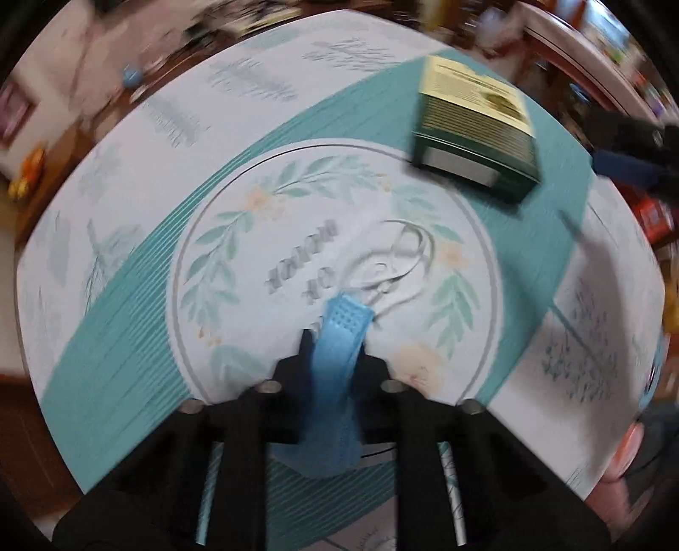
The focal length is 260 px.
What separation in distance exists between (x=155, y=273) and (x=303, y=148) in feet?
0.48

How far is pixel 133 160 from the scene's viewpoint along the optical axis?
195 mm

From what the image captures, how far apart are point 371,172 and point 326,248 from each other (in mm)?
65

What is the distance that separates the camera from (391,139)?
0.19 meters

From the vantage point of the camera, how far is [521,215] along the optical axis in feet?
0.55

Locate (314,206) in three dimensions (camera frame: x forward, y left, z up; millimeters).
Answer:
(169, 13, 42)

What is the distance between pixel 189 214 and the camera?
172 mm

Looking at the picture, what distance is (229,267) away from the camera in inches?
6.27

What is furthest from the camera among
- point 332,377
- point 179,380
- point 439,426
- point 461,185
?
point 461,185

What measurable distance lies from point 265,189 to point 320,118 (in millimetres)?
85

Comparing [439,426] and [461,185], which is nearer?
[439,426]

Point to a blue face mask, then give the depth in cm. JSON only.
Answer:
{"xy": [339, 368], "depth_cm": 9.8}

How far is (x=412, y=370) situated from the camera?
0.455 ft

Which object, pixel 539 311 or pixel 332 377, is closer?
pixel 332 377

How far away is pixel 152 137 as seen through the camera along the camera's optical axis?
0.660 feet

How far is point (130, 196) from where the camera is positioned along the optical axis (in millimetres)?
182

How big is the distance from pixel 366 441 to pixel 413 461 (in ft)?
0.08

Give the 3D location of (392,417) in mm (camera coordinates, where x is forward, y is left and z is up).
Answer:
(71, -18, -46)
